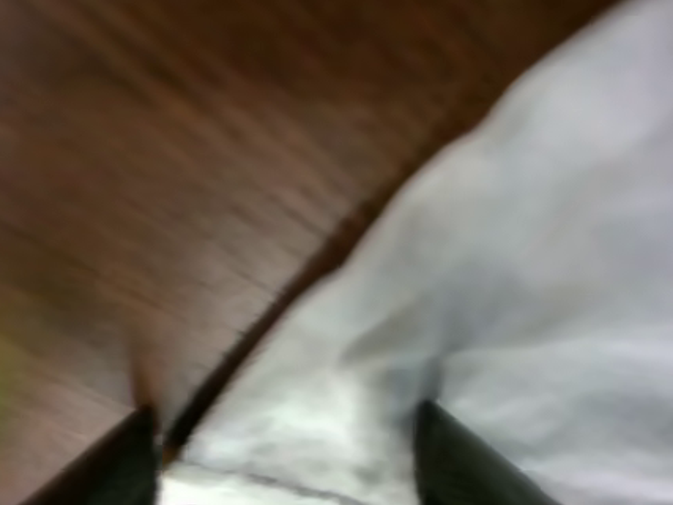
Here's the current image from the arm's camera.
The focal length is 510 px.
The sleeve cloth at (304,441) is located 0.6 cm from the end effector's fingertips.
